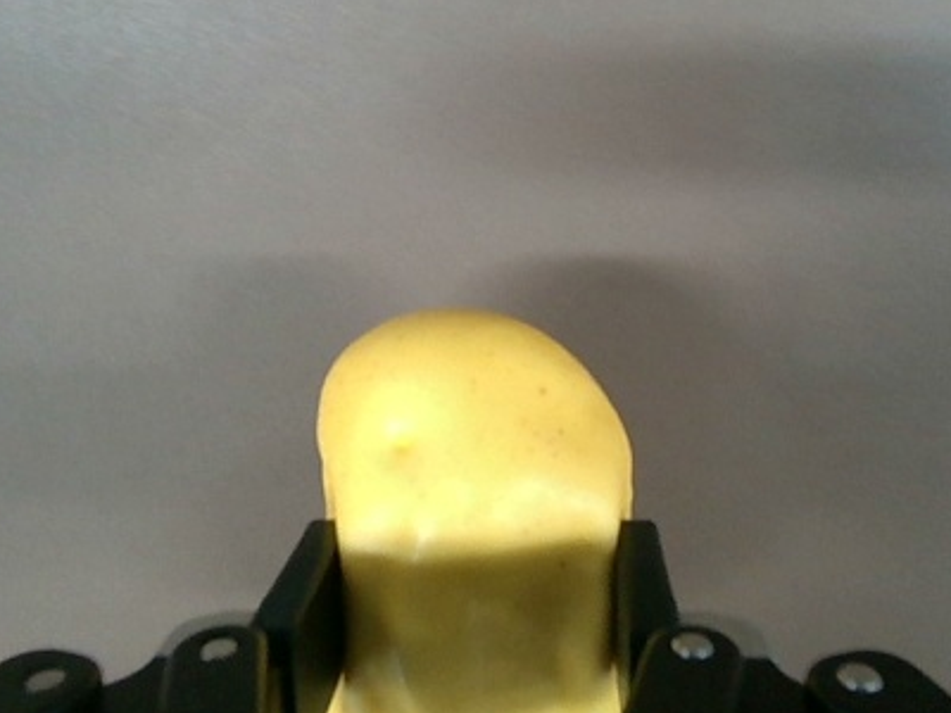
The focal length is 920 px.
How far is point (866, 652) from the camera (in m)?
0.111
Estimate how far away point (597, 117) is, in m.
0.220
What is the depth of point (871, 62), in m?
0.217
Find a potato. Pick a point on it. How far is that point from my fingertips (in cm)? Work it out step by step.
Where the fingertips would meet: pixel (481, 610), depth ≈ 16.4 cm
Potato: pixel (476, 459), depth ≈ 13.7 cm
Ahead = object depth - fingertip depth = 13.7 - 16.4 = -2.7 cm
Right of the fingertips ≈ 0.1 cm
Down from the fingertips ≈ -3.3 cm
Total distance = sqrt(ahead^2 + right^2 + down^2) = sqrt((-2.7)^2 + 0.1^2 + (-3.3)^2) = 4.3 cm
